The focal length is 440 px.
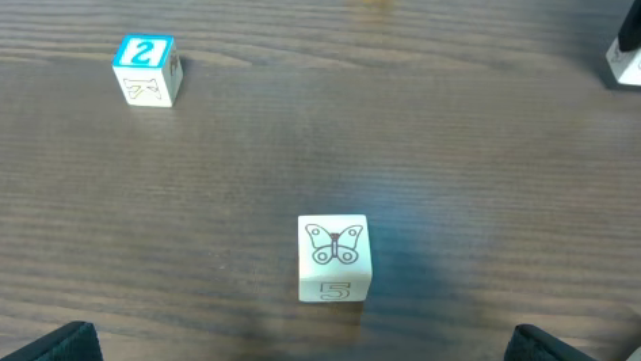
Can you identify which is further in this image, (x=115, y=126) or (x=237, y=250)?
(x=115, y=126)

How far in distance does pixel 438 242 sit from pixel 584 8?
24.7 cm

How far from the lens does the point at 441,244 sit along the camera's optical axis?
0.732 ft

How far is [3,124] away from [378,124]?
229 millimetres

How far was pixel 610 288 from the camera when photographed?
214mm

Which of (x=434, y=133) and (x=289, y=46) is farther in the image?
(x=289, y=46)

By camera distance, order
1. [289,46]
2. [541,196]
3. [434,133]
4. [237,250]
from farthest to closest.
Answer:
[289,46]
[434,133]
[541,196]
[237,250]

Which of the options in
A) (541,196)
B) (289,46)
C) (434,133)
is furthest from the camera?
(289,46)

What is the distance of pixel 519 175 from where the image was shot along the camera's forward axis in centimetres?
25.0

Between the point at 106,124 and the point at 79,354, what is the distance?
0.207m

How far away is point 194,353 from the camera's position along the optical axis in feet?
0.614

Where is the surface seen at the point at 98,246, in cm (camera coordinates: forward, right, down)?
(21.4, -11.2, 3.3)

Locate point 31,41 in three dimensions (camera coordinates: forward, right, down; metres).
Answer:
(0.304, -0.206, -0.099)

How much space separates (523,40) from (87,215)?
30.7cm

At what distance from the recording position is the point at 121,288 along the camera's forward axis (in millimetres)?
202

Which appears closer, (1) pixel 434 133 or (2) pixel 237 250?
(2) pixel 237 250

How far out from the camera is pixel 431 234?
226mm

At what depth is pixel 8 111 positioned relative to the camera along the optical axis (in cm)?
26.4

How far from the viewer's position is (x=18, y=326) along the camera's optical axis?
190mm

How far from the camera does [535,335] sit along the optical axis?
0.285 ft

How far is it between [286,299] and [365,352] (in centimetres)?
4.2

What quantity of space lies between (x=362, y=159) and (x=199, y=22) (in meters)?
0.168

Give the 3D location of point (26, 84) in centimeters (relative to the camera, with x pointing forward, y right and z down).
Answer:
(27.9, -19.3, -6.3)
